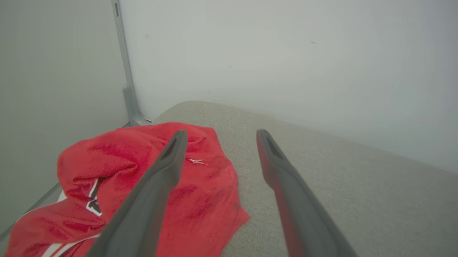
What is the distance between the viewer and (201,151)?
0.819 feet

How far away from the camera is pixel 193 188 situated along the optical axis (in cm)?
20.4

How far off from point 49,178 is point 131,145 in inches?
21.52

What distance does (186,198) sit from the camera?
0.197 m

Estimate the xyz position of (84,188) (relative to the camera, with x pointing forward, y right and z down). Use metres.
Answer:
(0.181, -0.154, 0.070)

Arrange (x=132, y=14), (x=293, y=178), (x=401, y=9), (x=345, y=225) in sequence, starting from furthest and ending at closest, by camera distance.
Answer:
(x=132, y=14)
(x=401, y=9)
(x=345, y=225)
(x=293, y=178)

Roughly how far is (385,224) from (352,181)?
7.1 cm

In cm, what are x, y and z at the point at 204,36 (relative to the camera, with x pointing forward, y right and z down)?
(52.9, -6.9, -26.5)

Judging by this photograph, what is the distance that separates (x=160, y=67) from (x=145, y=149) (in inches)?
20.39

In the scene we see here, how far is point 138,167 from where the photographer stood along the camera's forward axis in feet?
0.656

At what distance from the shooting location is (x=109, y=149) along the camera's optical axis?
0.656ft

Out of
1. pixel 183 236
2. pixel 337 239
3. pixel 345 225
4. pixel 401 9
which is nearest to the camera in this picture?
pixel 337 239

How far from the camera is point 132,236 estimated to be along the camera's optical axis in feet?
0.171

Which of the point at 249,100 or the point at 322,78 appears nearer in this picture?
the point at 322,78

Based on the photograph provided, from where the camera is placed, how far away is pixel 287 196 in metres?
0.065

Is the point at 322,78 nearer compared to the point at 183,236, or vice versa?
the point at 183,236

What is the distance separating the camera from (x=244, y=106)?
2.018ft

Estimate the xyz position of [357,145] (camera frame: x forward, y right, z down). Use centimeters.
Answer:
(38.0, 28.8, 4.9)

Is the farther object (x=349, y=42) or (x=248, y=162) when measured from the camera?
(x=349, y=42)

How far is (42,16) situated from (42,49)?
2.98 inches

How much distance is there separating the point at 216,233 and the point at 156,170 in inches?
6.37

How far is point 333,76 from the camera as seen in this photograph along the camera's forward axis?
47.8 centimetres

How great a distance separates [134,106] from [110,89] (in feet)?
0.504
